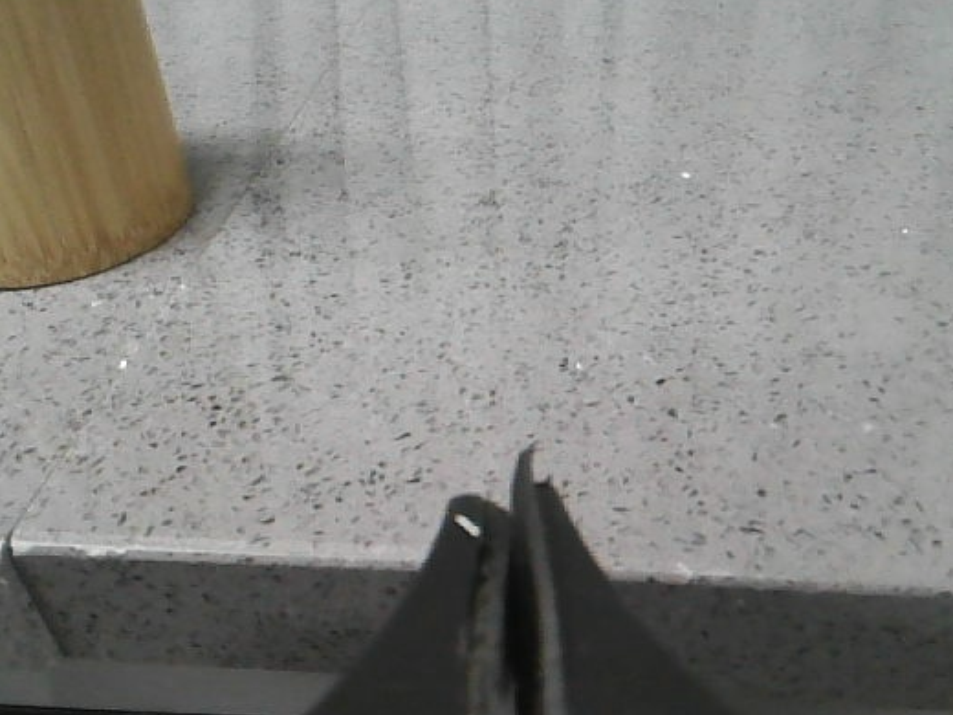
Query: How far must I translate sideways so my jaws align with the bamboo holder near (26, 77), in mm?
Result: Left 123 millimetres
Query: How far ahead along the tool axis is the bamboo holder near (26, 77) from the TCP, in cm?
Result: 14.1 centimetres
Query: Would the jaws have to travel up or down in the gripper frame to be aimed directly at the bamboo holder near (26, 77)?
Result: Up
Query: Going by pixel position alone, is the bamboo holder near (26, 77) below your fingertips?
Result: No
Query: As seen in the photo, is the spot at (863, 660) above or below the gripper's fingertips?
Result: Below
